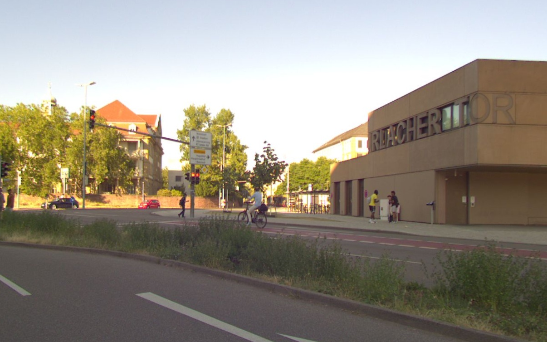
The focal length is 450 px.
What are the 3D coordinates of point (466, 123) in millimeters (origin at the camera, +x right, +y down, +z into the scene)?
(9144, -2166, 23047)

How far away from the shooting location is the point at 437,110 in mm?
25339

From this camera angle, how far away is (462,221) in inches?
996

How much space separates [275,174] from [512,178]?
1503 centimetres

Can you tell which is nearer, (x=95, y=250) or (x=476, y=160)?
(x=95, y=250)

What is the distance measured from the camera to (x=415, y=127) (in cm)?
2733

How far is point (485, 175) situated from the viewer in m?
25.5

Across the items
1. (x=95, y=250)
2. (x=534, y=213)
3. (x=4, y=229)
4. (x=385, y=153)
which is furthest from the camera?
(x=385, y=153)

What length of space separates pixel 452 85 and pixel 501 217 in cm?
744

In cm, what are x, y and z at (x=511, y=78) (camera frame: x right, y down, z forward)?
(1062, -403, 2207)

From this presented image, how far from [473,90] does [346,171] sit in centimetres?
1750

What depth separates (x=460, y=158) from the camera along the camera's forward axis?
901 inches

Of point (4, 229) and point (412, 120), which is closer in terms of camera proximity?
point (4, 229)

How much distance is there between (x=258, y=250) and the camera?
27.8 feet

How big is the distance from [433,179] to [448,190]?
0.93 metres

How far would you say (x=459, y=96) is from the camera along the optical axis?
23154 millimetres

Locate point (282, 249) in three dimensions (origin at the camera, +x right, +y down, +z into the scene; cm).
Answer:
(14, 136, 802)

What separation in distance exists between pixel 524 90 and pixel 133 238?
62.7ft

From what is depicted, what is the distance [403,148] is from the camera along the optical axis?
94.3ft

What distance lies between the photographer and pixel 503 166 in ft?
71.0

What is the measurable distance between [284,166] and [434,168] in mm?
12563

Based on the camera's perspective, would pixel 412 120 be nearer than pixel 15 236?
No

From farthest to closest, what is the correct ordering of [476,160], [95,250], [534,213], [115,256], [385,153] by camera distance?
[385,153], [534,213], [476,160], [95,250], [115,256]
